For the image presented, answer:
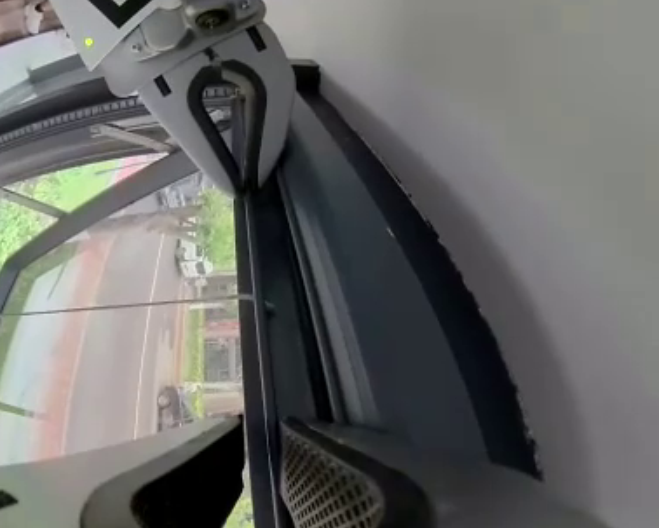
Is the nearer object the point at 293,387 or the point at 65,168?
the point at 293,387

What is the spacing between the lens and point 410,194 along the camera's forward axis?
205 mm

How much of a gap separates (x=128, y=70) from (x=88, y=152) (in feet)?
1.353

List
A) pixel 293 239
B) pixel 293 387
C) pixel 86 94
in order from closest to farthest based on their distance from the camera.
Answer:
pixel 293 387, pixel 293 239, pixel 86 94

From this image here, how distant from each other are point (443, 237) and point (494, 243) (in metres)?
0.043

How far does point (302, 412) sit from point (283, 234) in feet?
0.326

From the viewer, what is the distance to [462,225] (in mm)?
156

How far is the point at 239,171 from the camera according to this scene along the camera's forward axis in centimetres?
17.8

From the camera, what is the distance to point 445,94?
0.151m

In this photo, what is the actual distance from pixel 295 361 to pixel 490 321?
110mm

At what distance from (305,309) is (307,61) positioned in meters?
0.445

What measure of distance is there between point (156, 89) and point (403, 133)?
17.8 cm

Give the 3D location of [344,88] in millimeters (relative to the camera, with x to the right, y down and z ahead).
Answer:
(27, -211, 297)

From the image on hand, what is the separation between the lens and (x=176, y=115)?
0.138 m

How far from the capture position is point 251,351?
0.120 metres

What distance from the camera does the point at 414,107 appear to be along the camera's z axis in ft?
0.599

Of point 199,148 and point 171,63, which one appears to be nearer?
point 171,63

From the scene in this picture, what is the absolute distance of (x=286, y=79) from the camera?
150 mm

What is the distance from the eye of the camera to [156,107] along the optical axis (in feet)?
0.423

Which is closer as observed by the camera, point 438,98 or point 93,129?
point 438,98

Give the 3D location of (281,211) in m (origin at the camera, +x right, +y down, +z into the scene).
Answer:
(-0.030, -0.034, 0.169)

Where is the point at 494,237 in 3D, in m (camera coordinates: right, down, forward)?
(0.086, -0.014, 0.135)

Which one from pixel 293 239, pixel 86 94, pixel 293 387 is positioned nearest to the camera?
pixel 293 387
